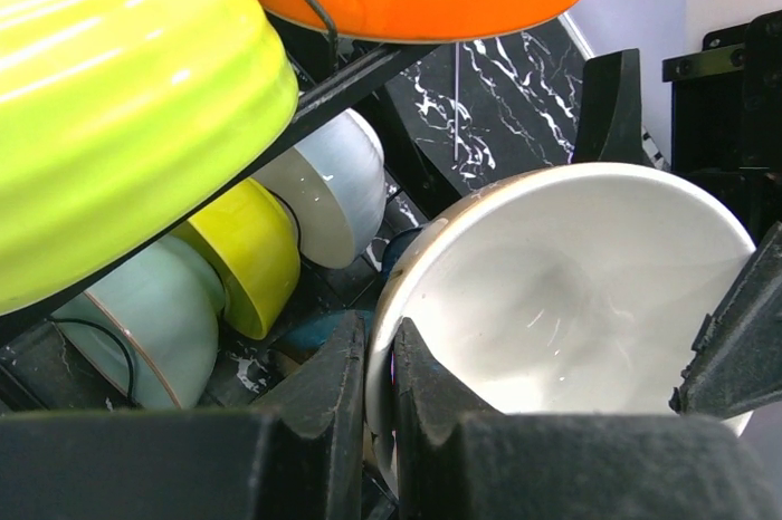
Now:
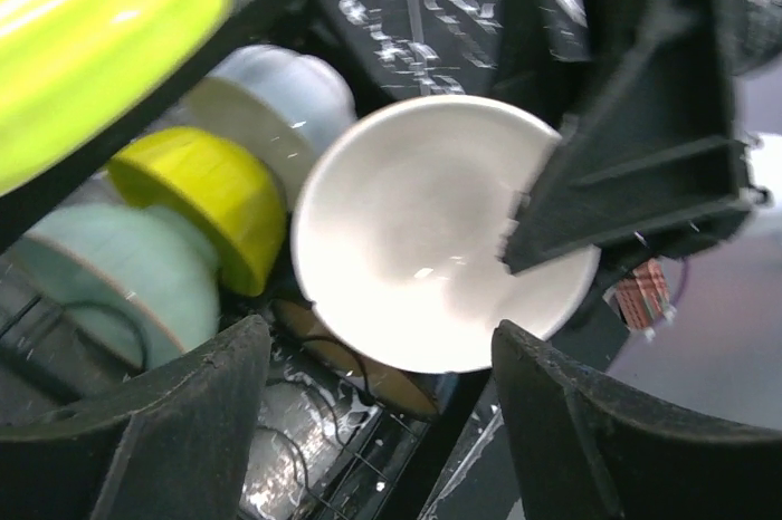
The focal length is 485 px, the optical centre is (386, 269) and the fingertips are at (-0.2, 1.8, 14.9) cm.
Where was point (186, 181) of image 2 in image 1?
[206, 220]
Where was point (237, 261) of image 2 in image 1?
[244, 302]
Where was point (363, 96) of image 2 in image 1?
[396, 148]
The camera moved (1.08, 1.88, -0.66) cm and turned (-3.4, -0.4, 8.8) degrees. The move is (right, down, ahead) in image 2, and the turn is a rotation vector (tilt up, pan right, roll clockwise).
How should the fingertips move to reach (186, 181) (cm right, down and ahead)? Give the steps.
Same point in image 1: (206, 220)
Lens distortion: small
Corrected for the turn = (206, 220) rotated by (3.4, 0.4, -8.8) degrees = (201, 219)
Parallax in y = 219 − 181 = 38 px
Pixels from centre = 219 − 269 = -50 px
Depth = (focal length × move down − pixels from centre × move ahead) ÷ parallax = (485 × 1.88 − (-50) × (-0.66)) ÷ 38 = (911.8 − 33) ÷ 38 = 878.8 ÷ 38 = 23.1 cm
Right of the camera = (x − centre x) × depth ÷ focal length = (186 − 386) × 23.1 ÷ 485 = -9.5 cm
Down from the camera = (y − centre y) × depth ÷ focal length = (181 − 269) × 23.1 ÷ 485 = -4.2 cm
From the fingertips = (right, down, depth) − fingertips = (-9.5, -4.2, 23.1) − (-0.2, 1.8, 14.9) = (-9.3, -6.0, 8.2) cm
If I closed now, would that point be between the fingertips? no
